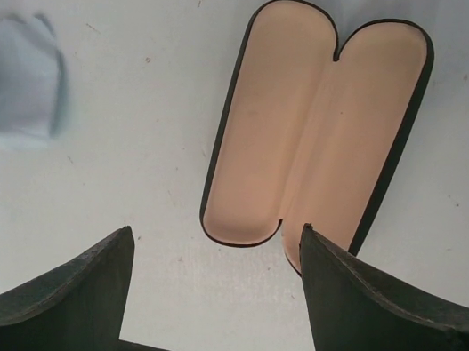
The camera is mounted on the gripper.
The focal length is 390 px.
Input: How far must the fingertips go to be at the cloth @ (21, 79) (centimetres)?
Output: 29.2
